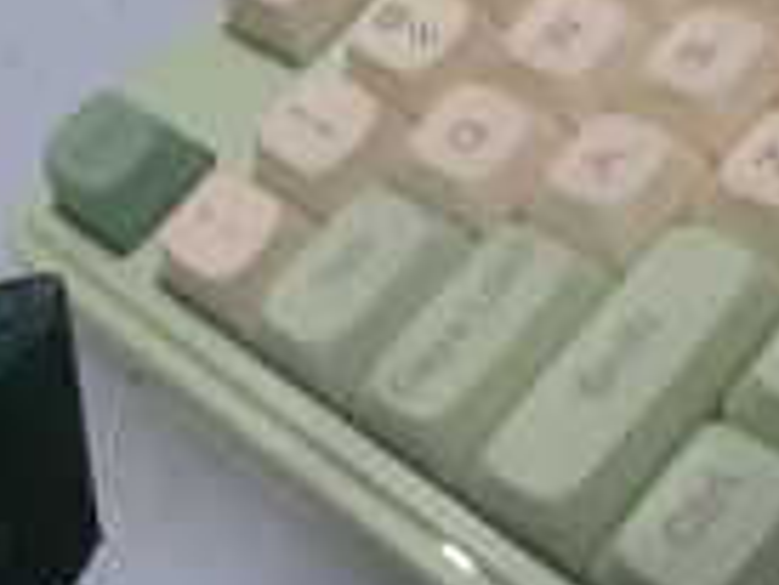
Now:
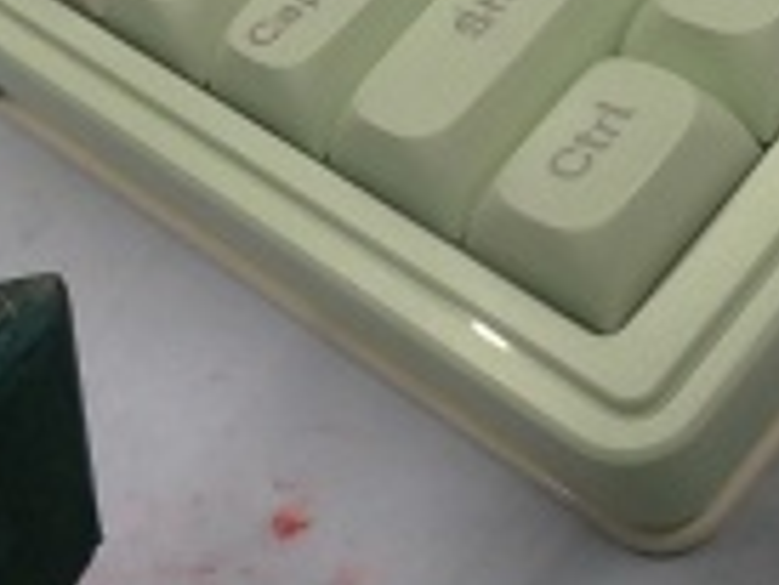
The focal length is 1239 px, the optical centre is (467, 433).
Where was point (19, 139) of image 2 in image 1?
[160, 415]
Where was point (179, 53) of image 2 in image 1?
[322, 385]
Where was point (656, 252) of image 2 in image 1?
out of view
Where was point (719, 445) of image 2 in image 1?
out of view
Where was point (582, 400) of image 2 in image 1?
out of view
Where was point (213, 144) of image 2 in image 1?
[355, 473]
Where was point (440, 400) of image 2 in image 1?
out of view
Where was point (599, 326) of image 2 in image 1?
out of view
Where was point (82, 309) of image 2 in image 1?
out of view
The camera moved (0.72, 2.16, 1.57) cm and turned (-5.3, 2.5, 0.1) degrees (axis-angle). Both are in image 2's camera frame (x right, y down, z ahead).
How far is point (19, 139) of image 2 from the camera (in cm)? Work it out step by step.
Same point in image 1: (160, 415)
Lens distortion: small
With the camera's turn undone = (160, 415) rotated by (5.3, -2.5, -0.1) degrees = (100, 300)
Shift in y = 300 - 139 = 161 px
Pixels from centre = 300 - 433 = -133 px
Depth = (focal length * move down - pixels from centre * move ahead) / shift = (1239 * 2.16 - (-133) * 1.57) / 161 = (2676.24 - (-208.81)) / 161 = 2885.05 / 161 = 17.9 cm
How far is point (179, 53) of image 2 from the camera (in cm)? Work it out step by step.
Same point in image 1: (322, 385)
Lens distortion: small
With the camera's turn undone = (322, 385) rotated by (5.3, -2.5, -0.1) degrees = (265, 269)
Shift in y = 269 - 53 = 216 px
Pixels from centre = 269 - 433 = -164 px
Depth = (focal length * move down - pixels from centre * move ahead) / shift = (1239 * 2.16 - (-164) * 1.57) / 216 = (2676.24 - (-257.48)) / 216 = 2933.72 / 216 = 13.6 cm
